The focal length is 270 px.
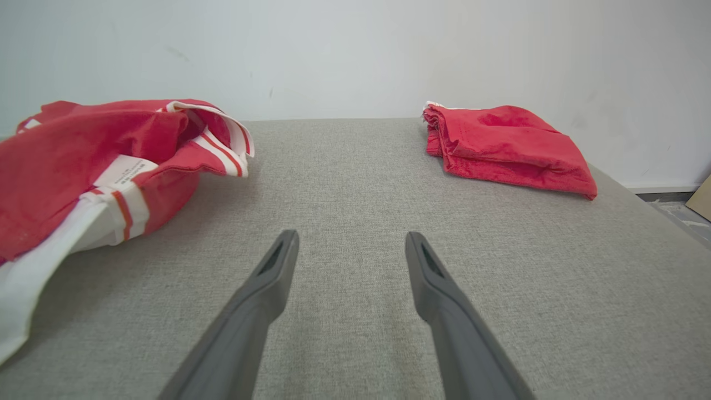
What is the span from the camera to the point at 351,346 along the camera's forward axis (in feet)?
0.477

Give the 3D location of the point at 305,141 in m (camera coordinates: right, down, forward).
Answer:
(-0.060, -0.095, 0.323)

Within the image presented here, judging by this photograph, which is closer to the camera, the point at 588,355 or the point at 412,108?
the point at 588,355

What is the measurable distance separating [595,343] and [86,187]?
1.005 feet

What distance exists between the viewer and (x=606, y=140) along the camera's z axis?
0.673 meters

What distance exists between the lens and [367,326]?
153 mm

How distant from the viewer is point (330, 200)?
23.0 cm

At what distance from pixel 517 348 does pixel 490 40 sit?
1.969 ft

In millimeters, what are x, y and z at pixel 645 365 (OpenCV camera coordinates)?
(163, 82, 143)

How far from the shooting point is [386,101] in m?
0.586

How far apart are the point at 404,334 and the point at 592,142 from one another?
82.4 centimetres

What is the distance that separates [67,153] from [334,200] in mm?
172

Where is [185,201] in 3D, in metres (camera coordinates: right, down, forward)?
(-0.132, -0.015, 0.209)

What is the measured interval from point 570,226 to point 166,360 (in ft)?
0.968

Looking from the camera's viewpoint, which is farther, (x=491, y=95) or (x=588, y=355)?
(x=491, y=95)

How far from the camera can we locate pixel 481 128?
26.5 centimetres

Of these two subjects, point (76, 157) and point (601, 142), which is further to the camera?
point (601, 142)

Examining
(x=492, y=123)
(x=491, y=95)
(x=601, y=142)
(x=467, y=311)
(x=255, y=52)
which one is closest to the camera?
(x=467, y=311)

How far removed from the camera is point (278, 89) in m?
0.556

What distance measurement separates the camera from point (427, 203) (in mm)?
231

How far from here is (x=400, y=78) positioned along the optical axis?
1.835 feet

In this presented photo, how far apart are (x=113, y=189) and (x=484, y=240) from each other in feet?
0.790

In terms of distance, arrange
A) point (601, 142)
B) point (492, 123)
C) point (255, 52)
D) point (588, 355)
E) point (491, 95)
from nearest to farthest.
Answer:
point (588, 355) → point (492, 123) → point (255, 52) → point (491, 95) → point (601, 142)
